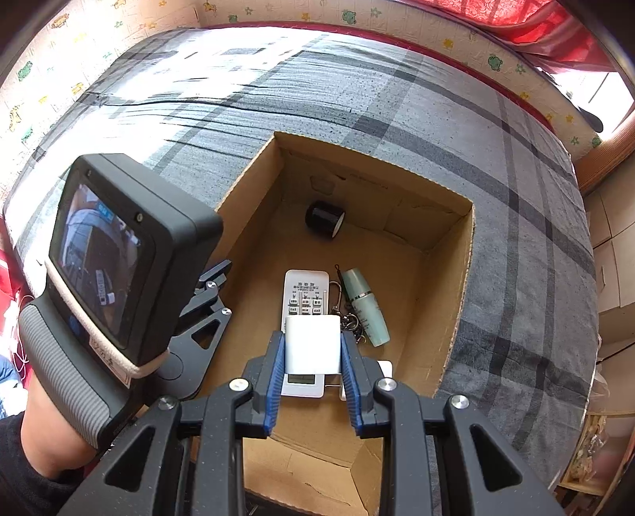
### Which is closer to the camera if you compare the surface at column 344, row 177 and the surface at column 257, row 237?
Closer: the surface at column 344, row 177

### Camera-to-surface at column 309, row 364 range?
Looks like 0.110 m.

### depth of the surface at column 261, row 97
It's 0.411 m away.

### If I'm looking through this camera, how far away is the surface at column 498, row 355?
The surface at column 498, row 355 sits about 0.249 m away.

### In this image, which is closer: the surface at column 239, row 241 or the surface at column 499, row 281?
The surface at column 239, row 241.

